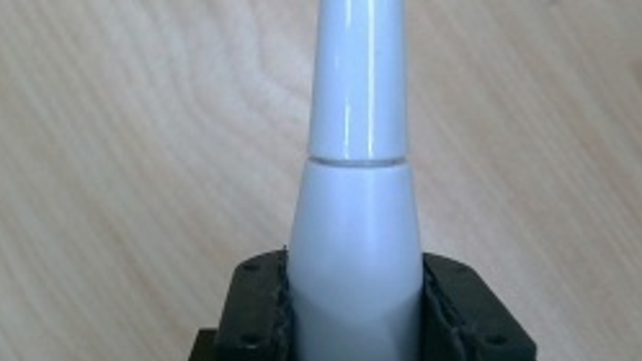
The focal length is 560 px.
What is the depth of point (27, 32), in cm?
19.7
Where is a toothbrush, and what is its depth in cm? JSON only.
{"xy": [354, 251], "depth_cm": 8.1}
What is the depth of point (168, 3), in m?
0.197
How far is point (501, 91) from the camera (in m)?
0.192
